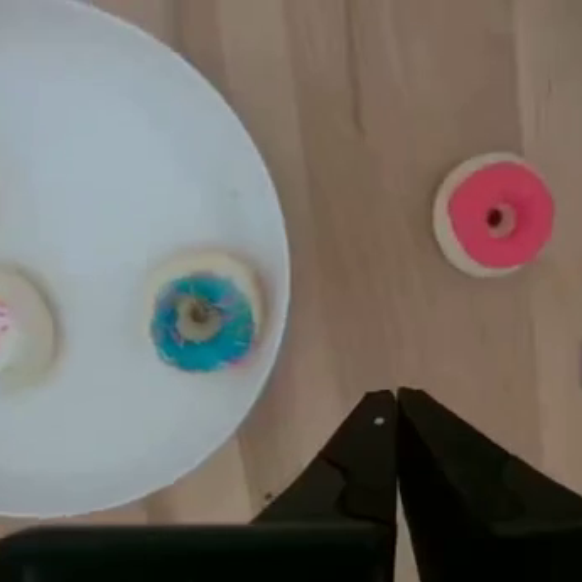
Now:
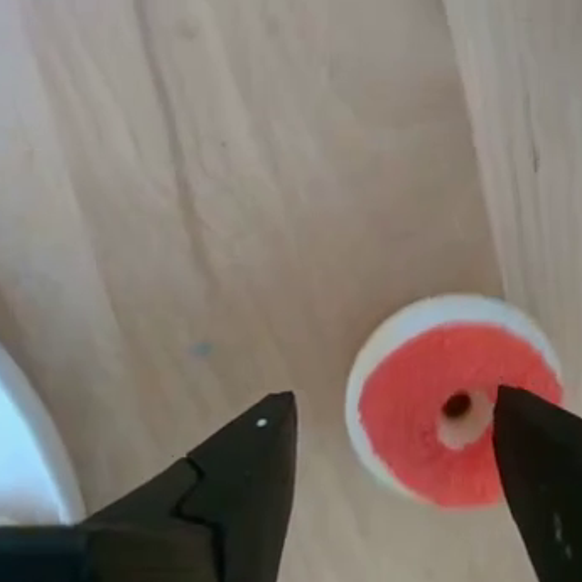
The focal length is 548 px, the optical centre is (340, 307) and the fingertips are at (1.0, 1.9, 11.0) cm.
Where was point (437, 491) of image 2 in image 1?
[487, 260]
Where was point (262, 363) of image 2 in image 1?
[384, 185]
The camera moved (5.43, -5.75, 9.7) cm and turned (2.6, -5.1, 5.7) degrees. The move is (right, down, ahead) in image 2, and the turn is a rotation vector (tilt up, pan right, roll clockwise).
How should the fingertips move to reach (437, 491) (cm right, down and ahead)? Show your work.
Match in image 1: (487, 260)
Lens distortion: small
Corrected for the turn = (487, 260) rotated by (-2.6, 5.1, -5.7) degrees = (536, 267)
Parallax in y = 267 − 491 = -224 px
Pixels from centre = 267 − 307 = -40 px
Depth = (focal length × move down − pixels from centre × move ahead) ÷ parallax = (548 × (-5.75) − (-40) × 9.7) ÷ (-224) = (-3151 − (-388)) ÷ (-224) = -2763 ÷ (-224) = 12.3 cm
Right of the camera = (x − centre x) × depth ÷ focal length = (437 − 340) × 12.3 ÷ 548 = 2.2 cm
Down from the camera = (y − centre y) × depth ÷ focal length = (491 − 307) × 12.3 ÷ 548 = 4.1 cm
From the fingertips = (right, down, depth) − fingertips = (2.2, 4.1, 12.3) − (1.0, 1.9, 11.0) = (1.2, 2.2, 1.3) cm
Between the fingers? no
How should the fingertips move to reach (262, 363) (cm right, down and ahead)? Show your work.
Match in image 1: (384, 185)
Lens distortion: small
Corrected for the turn = (384, 185) rotated by (-2.6, 5.1, -5.7) degrees = (422, 204)
Parallax in x = 422 − 262 = 160 px
Pixels from centre = 422 − 340 = 82 px
Depth = (focal length × move right − pixels from centre × move ahead) ÷ parallax = (548 × 5.43 − 82 × 9.7) ÷ 160 = (2975.64 − 795.4) ÷ 160 = 2180.24 ÷ 160 = 13.6 cm
Right of the camera = (x − centre x) × depth ÷ focal length = (262 − 340) × 13.6 ÷ 548 = -1.9 cm
Down from the camera = (y − centre y) × depth ÷ focal length = (363 − 307) × 13.6 ÷ 548 = 1.4 cm
From the fingertips = (right, down, depth) − fingertips = (-1.9, 1.4, 13.6) − (1.0, 1.9, 11.0) = (-2.9, -0.5, 2.6) cm
Between the fingers? no
